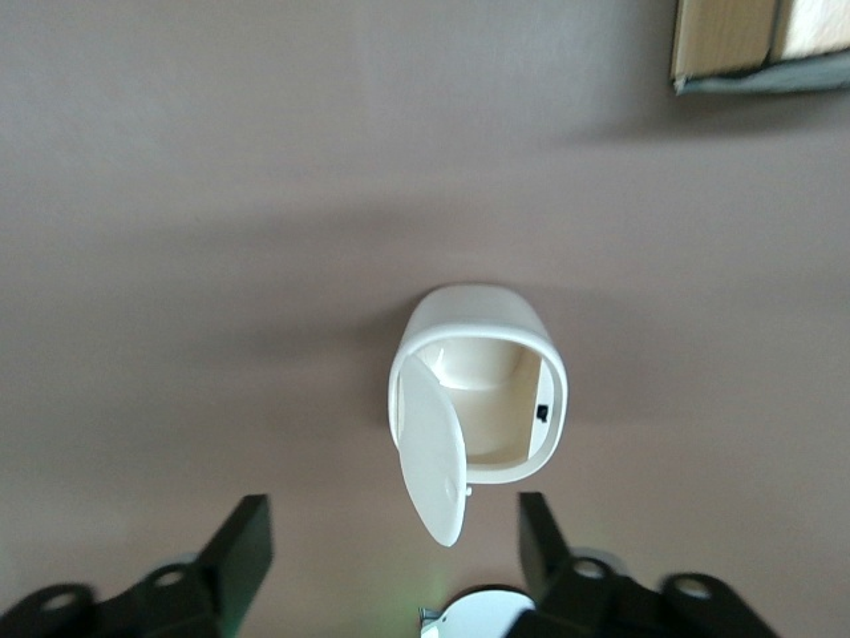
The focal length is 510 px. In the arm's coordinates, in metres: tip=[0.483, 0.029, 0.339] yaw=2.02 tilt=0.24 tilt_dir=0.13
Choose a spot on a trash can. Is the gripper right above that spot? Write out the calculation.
Trash can: pixel (478, 326)
Going straight down, the gripper lands at: (448, 247)
Error right in the image ≈ 0.027 m
Error up in the image ≈ -0.030 m
Image right, in the arm's axes = (cos(yaw), sin(yaw)) = (cos(2.02), sin(2.02)) = (-0.434, 0.901)
Image up, in the arm's axes = (-sin(yaw), cos(yaw)) = (-0.901, -0.434)
Move = error right × image right + error up × image up = 0.027 × (-0.434, 0.901) + (-0.030) × (-0.901, -0.434) = (0.015, 0.037) m
Goal = tip + move = (0.483, 0.029) + (0.015, 0.037) = (0.498, 0.066) m
Distance to move = √(0.015² + 0.037²) = 0.040 m
Lined up (within 0.02 m)? 0.040 ≥ 0.02, so no
